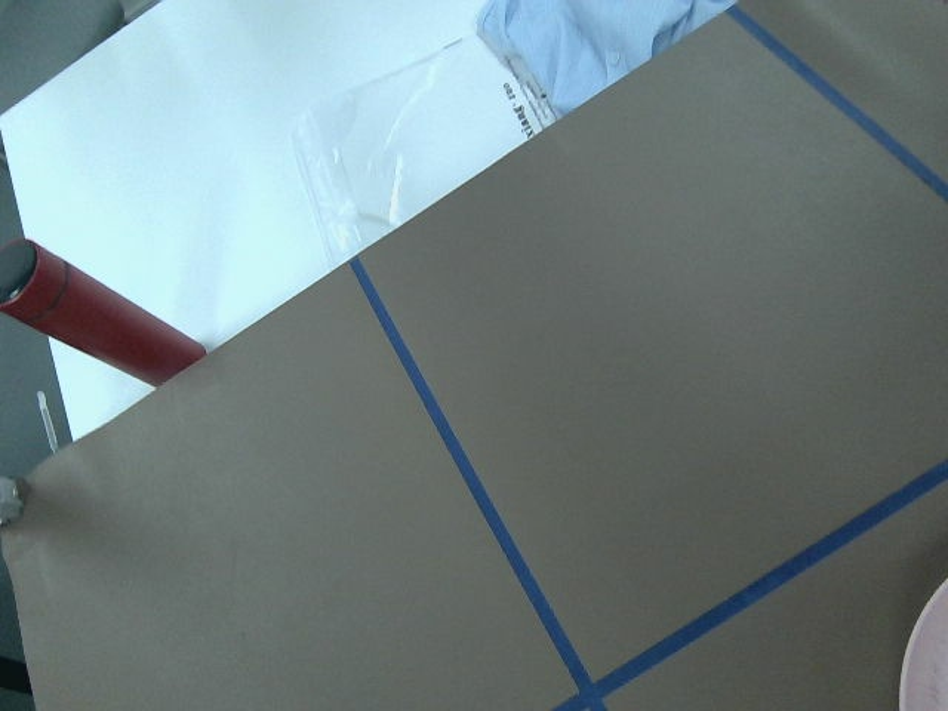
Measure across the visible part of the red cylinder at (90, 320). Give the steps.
Physical size ≈ 5.5 cm
Edges: (75, 347), (109, 289)
Apparent size = √((109 − 75)² + (347 − 289)²) = 67 px
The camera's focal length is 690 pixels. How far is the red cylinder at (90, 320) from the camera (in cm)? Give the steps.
Depth = focal length × physical size ÷ apparent size = 690 × 5.5 ÷ 67 = 56.6 cm
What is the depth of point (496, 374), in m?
0.538
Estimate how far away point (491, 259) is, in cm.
57.7
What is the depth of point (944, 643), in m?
0.389
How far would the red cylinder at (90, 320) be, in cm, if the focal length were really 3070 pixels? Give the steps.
Depth = focal length × physical size ÷ apparent size = 3070 × 5.5 ÷ 67 = 252.0 cm
